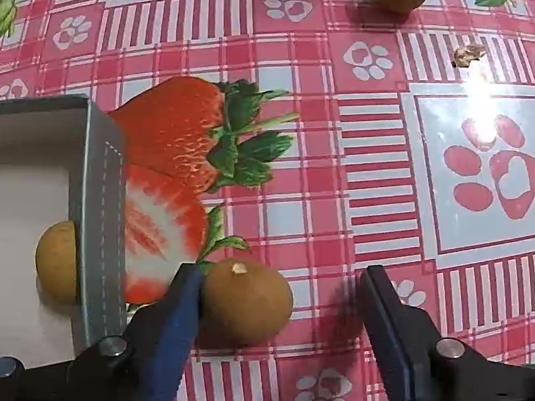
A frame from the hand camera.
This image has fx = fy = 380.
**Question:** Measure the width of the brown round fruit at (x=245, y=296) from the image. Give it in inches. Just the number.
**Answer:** 1.0

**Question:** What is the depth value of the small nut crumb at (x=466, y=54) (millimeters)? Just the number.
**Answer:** 147

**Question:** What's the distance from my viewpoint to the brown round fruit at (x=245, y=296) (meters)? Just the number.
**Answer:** 0.104

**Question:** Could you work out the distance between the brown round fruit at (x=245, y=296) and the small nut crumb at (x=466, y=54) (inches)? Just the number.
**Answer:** 5.2

